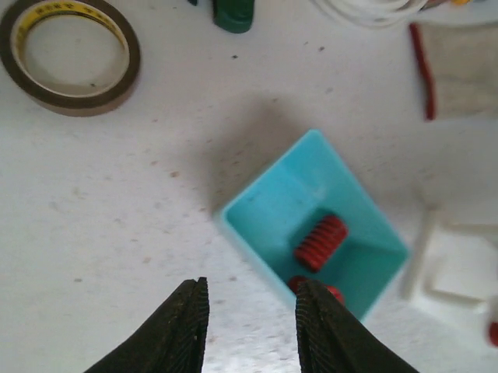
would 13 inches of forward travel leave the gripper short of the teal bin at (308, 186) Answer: no
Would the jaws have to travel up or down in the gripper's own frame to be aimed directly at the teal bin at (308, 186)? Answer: down
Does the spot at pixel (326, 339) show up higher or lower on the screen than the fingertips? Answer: lower
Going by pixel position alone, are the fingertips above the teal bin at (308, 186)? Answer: no
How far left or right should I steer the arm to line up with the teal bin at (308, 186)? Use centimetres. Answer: 5.1 to the right
